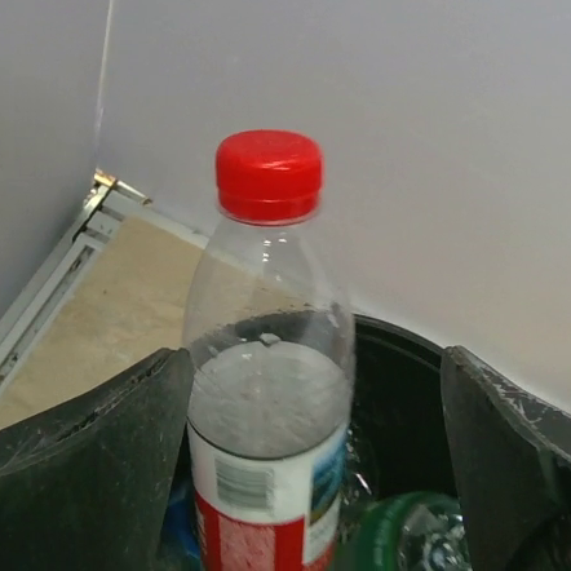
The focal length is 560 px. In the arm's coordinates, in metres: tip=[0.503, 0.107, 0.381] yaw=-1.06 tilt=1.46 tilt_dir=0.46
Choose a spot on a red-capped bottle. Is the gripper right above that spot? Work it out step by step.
Red-capped bottle: at (268, 326)
Where the gripper would land: (275, 399)
Offset right in the image ≈ -0.007 m
Offset up in the image ≈ 0.020 m
Image right, in the arm's axes = (cos(yaw), sin(yaw)) = (cos(-1.06), sin(-1.06)) = (0.489, -0.872)
Image up, in the arm's axes = (-sin(yaw), cos(yaw)) = (0.872, 0.489)
Move = offset right × image right + offset up × image up = -0.007 × (0.489, -0.872) + 0.020 × (0.872, 0.489) = (0.014, 0.016) m
Target = tip + move = (0.503, 0.107) + (0.014, 0.016) = (0.517, 0.123) m
Length of the move = √(0.014² + 0.016²) = 0.021 m
Lined up (within 0.02 m)? 0.021 ≥ 0.02, so no
